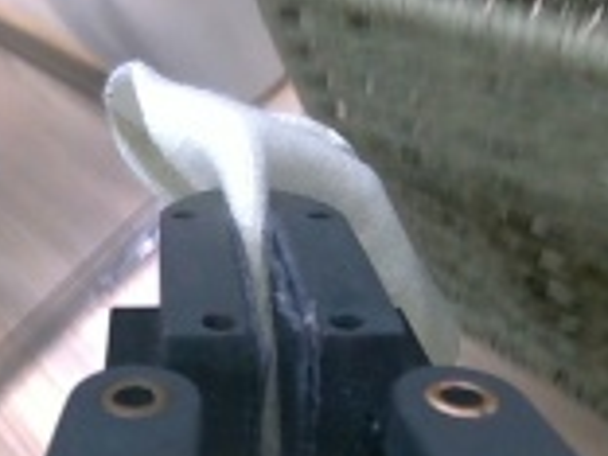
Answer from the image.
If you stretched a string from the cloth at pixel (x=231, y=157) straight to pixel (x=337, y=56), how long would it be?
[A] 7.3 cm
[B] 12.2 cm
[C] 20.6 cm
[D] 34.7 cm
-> A
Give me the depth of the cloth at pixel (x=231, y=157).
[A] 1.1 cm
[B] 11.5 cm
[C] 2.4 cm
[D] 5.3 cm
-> B
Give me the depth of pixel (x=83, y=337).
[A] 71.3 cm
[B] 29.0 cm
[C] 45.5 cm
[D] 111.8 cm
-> B
